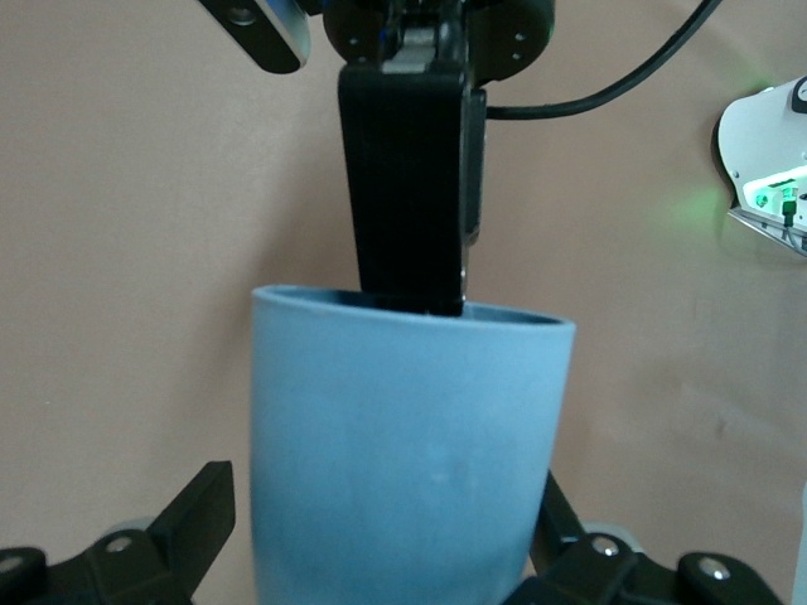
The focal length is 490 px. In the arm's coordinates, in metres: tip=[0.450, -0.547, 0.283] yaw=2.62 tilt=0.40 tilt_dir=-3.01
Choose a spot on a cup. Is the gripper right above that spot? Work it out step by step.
Cup: pixel (405, 427)
Where the gripper would land: (376, 492)
Gap right in the picture ~ -0.011 m, ignoring height (the point only appears right of the landing spot because of the viewpoint)
Gap up in the picture ~ 0.027 m
Picture right, in the arm's axes = (cos(yaw), sin(yaw)) = (cos(2.62), sin(2.62)) = (-0.867, 0.498)
Picture up, in the arm's axes = (-sin(yaw), cos(yaw)) = (-0.498, -0.867)
Move = gap right * picture right + gap up * picture up = -0.011 * (-0.867, 0.498) + 0.027 * (-0.498, -0.867) = (-0.004, -0.029) m
Goal = tip + move = (0.450, -0.547) + (-0.004, -0.029) = (0.446, -0.576) m
Distance to move = sqrt((-0.004)**2 + (-0.029)**2) = 0.029 m
Lined up (within 0.02 m)? 0.029 >= 0.02, so no
